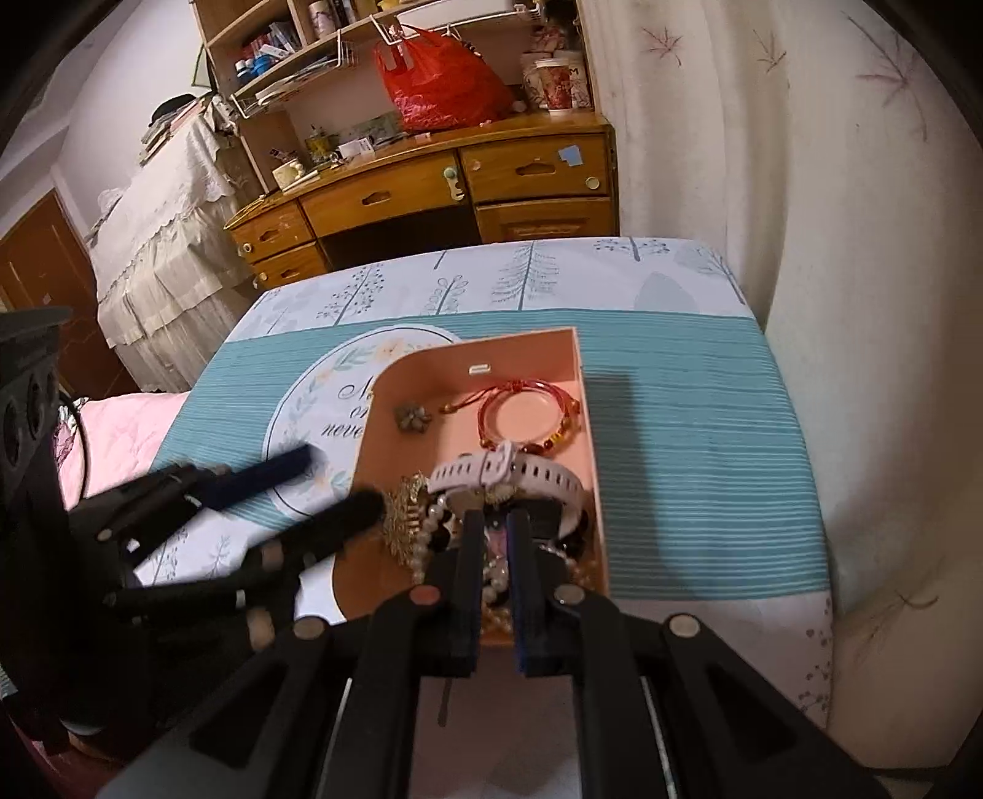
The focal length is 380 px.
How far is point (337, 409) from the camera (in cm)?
29.8
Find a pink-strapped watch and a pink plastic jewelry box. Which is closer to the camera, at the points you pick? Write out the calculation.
Pink-strapped watch: pixel (466, 478), depth: about 15.7 cm
Pink plastic jewelry box: pixel (435, 375), depth: about 25.7 cm
Comparison: 15.7 < 25.7
Closer to the camera: pink-strapped watch
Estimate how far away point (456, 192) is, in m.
0.783
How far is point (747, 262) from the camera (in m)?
0.289
